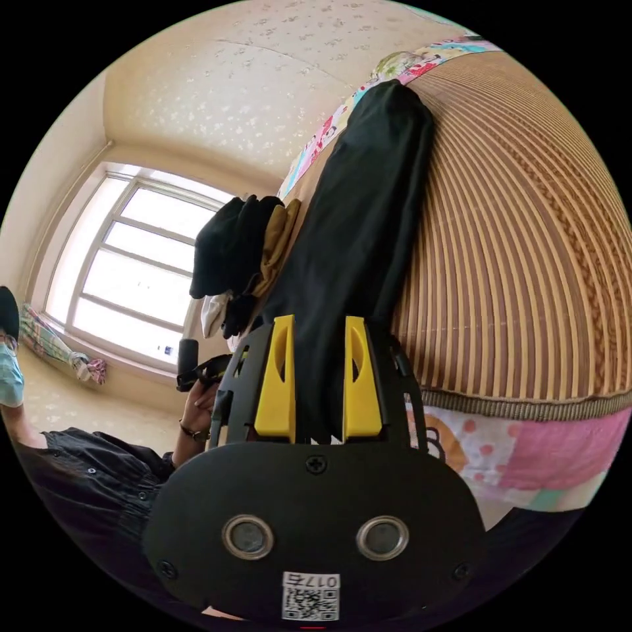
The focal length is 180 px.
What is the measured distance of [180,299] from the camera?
147.6 cm

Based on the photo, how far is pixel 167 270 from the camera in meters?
1.387

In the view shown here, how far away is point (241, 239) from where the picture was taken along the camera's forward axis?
0.473 m

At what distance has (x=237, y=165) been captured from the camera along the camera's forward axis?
54.26 inches

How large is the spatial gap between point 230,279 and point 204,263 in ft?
0.317

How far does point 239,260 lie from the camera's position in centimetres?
49.0

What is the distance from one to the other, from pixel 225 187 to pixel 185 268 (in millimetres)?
931

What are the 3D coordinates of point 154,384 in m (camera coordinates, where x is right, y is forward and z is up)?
(-1.430, 1.201, -0.522)

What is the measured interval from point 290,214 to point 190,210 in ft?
5.895

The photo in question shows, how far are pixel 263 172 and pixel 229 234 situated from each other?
1670 mm

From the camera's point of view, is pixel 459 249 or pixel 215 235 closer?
pixel 459 249

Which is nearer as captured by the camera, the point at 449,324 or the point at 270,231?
the point at 449,324

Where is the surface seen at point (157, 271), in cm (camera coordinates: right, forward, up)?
(-153.3, 134.5, 51.1)

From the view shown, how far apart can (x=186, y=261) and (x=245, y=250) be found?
5.038ft

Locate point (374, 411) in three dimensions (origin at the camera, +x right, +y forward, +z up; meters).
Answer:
(0.023, 0.066, -0.034)

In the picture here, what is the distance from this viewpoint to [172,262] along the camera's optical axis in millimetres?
1420

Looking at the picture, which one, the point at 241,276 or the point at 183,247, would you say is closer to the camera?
the point at 241,276

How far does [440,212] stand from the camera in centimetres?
12.8

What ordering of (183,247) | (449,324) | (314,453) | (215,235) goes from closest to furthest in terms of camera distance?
1. (314,453)
2. (449,324)
3. (215,235)
4. (183,247)

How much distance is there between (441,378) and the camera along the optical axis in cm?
10.3

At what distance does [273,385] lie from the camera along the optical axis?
75 millimetres

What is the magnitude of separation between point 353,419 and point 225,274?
1.835 ft

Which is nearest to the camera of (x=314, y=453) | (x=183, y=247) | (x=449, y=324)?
(x=314, y=453)
